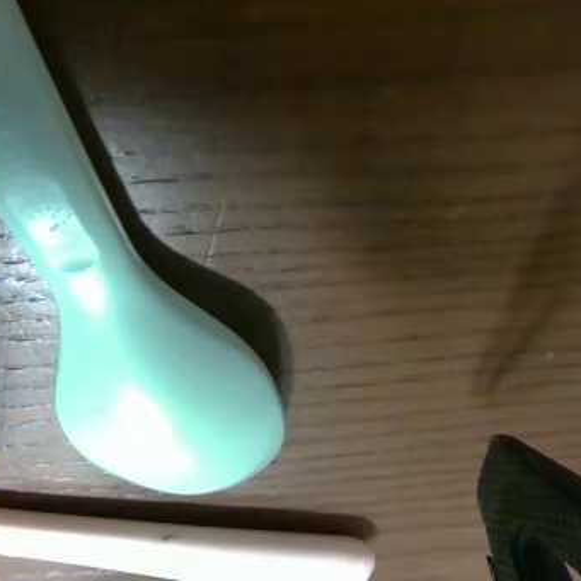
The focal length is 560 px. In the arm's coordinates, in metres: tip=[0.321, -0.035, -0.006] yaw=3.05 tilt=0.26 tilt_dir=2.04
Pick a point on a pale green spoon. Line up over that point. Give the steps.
Pale green spoon: at (167, 401)
Spot straight below the gripper: (220, 475)
Offset right in the picture ≈ -0.008 m
Offset up in the picture ≈ 0.021 m
Picture right, in the arm's axes = (cos(yaw), sin(yaw)) = (cos(3.05), sin(3.05)) = (-0.996, 0.091)
Picture up, in the arm's axes = (-sin(yaw), cos(yaw)) = (-0.091, -0.996)
Move = offset right · picture right + offset up · picture up = -0.008 · (-0.996, 0.091) + 0.021 · (-0.091, -0.996) = (0.006, -0.022) m
Goal = tip + move = (0.321, -0.035) + (0.006, -0.022) = (0.327, -0.057) m
Length of the move = √(0.006² + (-0.022)²) = 0.023 m
Lined up already (within 0.02 m)? 0.023 ≥ 0.02, so no
